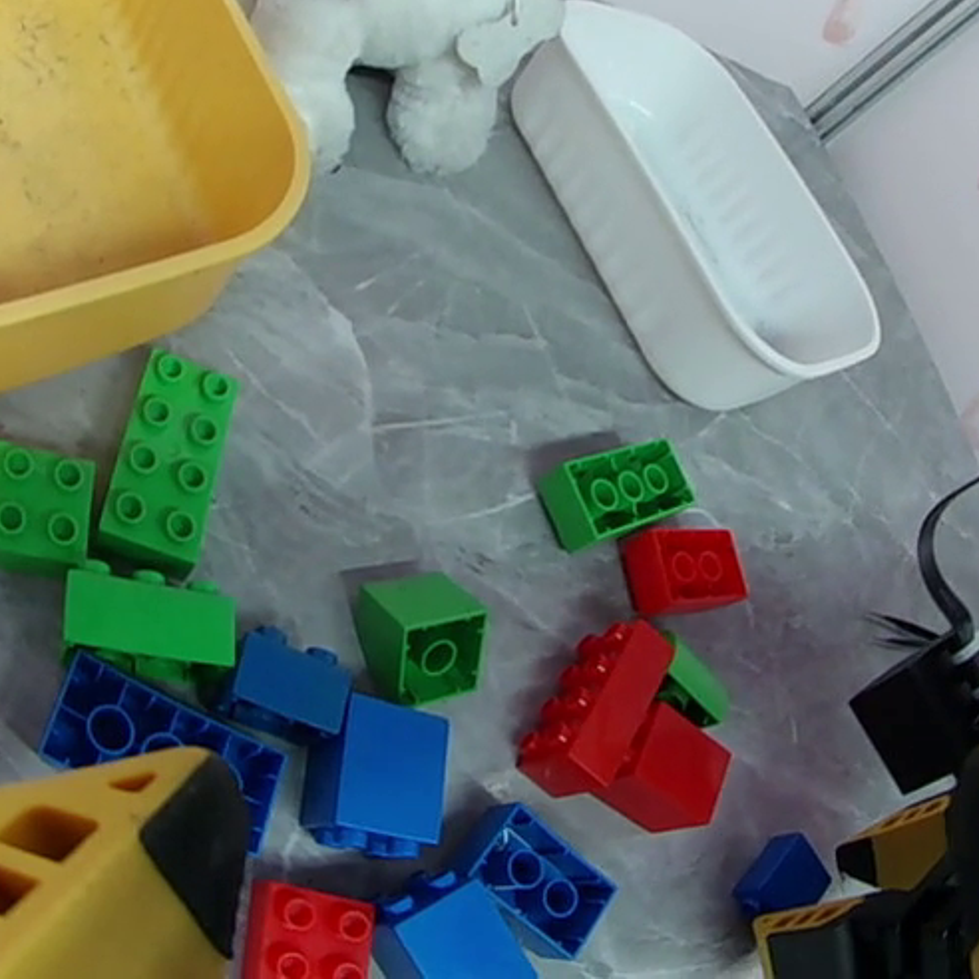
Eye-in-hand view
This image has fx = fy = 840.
Q: How deep is the blue brick at (x=552, y=892) relative to the fingertips, in the gripper's pointing direction in inches? Return JSON.
A: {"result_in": 2.9}
Q: How deep is the green cube at (x=418, y=623) relative to the fingertips, in the gripper's pointing direction in inches? Return JSON.
A: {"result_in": 4.7}
Q: How deep is the yellow plastic tub at (x=66, y=132) relative to the fingertips, in the gripper's pointing direction in inches? Return JSON.
A: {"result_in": 8.5}
Q: Need to know: does aligning with the blue brick at (x=552, y=892) require a leftward move of the jaws? Return JSON.
A: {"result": true}
